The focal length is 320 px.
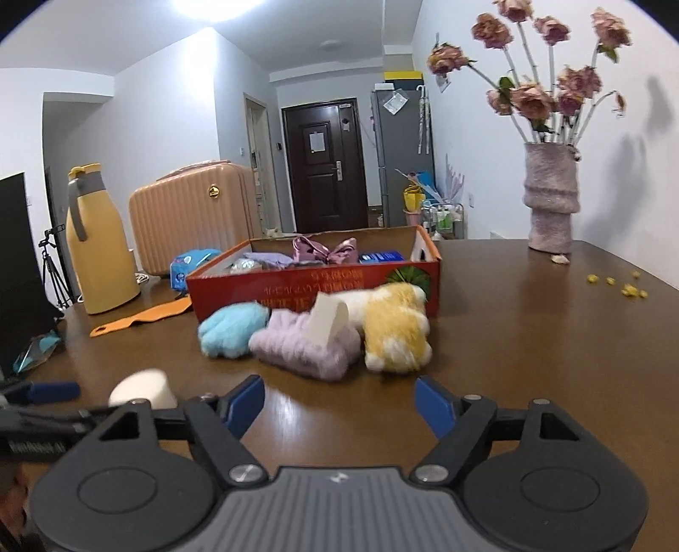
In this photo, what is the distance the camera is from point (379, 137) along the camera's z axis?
2.730 meters

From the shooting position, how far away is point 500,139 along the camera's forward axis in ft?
3.860

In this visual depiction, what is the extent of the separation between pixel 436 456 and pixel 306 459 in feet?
0.503

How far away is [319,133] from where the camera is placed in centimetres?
424.4

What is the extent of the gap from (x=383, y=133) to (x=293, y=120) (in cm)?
221.1

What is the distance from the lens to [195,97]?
2236mm

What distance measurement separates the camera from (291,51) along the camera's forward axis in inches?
117.17

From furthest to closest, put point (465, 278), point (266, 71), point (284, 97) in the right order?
point (284, 97)
point (266, 71)
point (465, 278)

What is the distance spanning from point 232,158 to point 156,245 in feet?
8.439

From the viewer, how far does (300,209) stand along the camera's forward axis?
186.29 inches

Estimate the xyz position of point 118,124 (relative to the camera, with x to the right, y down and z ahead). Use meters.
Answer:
(-2.398, -1.965, 2.332)

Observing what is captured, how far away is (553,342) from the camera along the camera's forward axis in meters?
0.274

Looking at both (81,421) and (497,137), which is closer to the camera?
(81,421)

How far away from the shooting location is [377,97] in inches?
100.33

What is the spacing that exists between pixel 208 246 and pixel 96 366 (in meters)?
0.383

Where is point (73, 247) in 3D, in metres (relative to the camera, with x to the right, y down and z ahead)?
(-0.530, -0.118, 0.450)

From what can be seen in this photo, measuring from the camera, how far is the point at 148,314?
0.467m

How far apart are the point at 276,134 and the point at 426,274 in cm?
460.9

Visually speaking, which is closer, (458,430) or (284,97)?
(458,430)

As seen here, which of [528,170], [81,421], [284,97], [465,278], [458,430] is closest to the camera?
[458,430]

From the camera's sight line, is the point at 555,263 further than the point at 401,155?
No

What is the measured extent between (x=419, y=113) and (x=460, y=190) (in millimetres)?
1200

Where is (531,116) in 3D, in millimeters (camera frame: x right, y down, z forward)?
(320, -320, 388)
